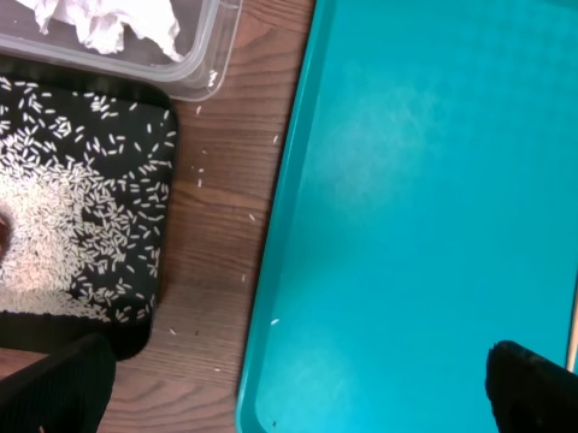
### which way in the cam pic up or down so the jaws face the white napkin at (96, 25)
Up.

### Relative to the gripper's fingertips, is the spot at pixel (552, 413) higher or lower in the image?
Lower.

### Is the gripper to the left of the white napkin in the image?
No.

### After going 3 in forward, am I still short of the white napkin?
Yes.

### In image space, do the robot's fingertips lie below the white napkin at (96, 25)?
Yes.

